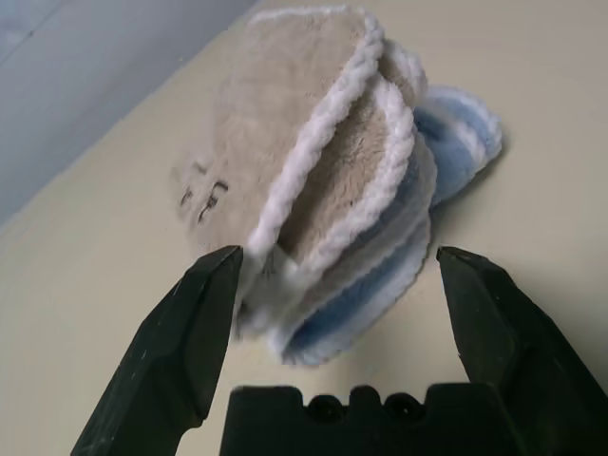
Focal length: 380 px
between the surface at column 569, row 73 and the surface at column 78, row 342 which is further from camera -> surface at column 78, row 342
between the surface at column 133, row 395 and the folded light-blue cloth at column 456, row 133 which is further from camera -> folded light-blue cloth at column 456, row 133
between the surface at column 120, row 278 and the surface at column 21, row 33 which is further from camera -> surface at column 21, row 33
